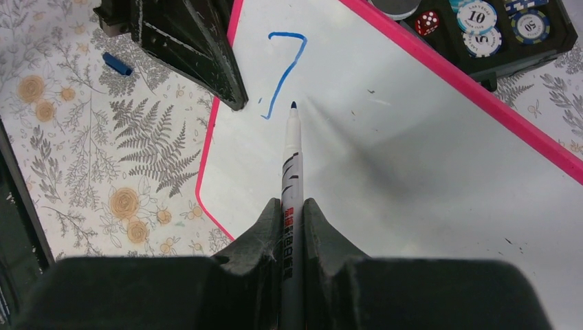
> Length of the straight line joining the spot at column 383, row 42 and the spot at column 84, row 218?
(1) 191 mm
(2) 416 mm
2
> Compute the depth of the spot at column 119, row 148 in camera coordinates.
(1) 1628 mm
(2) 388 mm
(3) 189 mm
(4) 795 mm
2
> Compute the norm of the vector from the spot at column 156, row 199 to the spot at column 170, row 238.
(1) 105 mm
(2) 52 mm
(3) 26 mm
2
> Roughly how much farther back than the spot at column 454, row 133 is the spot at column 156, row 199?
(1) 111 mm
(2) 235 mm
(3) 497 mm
2
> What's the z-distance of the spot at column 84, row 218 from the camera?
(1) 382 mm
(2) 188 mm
1
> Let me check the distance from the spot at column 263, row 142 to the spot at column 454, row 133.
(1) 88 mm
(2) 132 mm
2
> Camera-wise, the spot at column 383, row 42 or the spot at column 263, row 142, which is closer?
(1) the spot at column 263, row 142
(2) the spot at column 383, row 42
2
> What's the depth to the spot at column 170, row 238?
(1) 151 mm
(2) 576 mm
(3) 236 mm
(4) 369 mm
4
